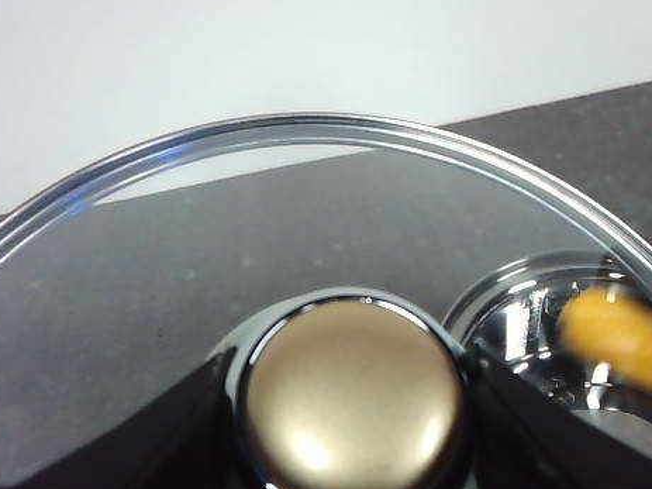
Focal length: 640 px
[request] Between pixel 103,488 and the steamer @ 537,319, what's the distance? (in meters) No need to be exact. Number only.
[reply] 0.40
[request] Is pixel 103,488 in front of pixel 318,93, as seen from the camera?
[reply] Yes
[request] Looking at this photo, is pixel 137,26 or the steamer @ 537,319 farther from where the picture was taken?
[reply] pixel 137,26
